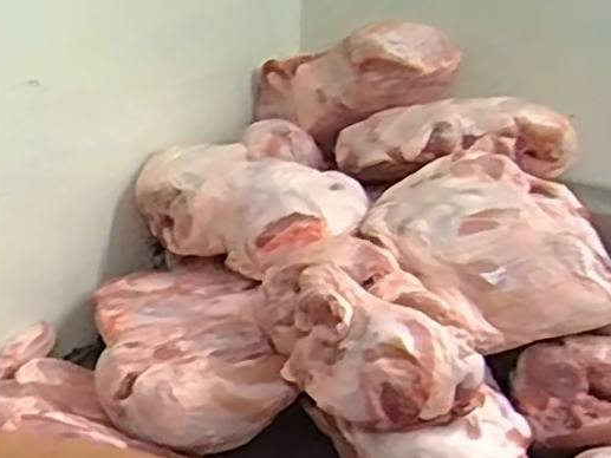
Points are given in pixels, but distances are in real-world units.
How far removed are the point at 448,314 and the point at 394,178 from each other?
1.524 feet

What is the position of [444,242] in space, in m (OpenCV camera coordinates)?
(0.178, 0.017, 1.098)

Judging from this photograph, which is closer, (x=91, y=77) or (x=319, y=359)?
(x=319, y=359)

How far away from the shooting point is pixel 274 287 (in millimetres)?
1067

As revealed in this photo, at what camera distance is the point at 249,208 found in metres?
1.21

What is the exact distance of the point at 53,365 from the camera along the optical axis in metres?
1.14

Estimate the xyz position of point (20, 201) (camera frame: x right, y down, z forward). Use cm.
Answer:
(-40.7, -4.0, 122.6)

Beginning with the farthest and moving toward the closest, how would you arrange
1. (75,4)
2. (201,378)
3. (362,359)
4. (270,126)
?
1. (270,126)
2. (75,4)
3. (201,378)
4. (362,359)

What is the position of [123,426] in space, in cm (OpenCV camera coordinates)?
(-21.6, 23.5, 101.9)

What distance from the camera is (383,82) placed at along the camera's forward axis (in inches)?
56.09

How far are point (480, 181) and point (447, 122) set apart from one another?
0.564ft

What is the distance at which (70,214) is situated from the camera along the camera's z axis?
1296 mm

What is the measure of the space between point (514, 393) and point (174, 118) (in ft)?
2.27

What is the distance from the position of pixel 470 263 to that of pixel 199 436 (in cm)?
38.9

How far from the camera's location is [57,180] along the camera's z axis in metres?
1.27

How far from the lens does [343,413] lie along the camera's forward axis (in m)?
0.91

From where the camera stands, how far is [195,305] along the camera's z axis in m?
1.15

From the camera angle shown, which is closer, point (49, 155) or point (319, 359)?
point (319, 359)

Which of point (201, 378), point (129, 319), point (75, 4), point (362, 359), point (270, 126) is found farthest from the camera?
point (270, 126)

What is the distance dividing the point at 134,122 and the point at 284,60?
347 mm

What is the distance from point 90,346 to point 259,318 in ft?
1.14

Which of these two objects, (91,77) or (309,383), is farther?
(91,77)

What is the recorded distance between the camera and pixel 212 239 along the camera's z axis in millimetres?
1244
